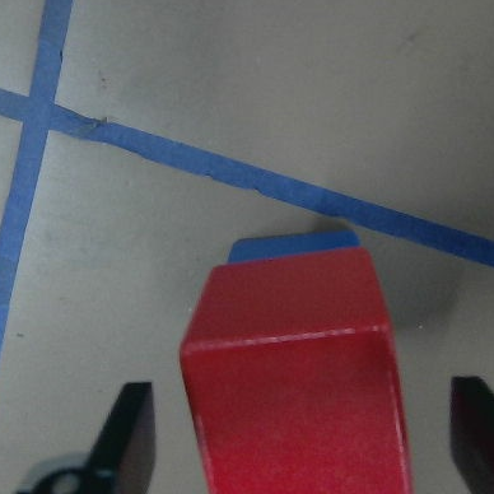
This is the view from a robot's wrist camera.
What side-to-side motion aligns the claw with the red block at (288, 360), in centimeters?
0.4 cm to the left
In the gripper's frame of reference, is the red block at (288, 360) up or down from the jaws' axis, and how much, in centimeters?
2.3 cm up
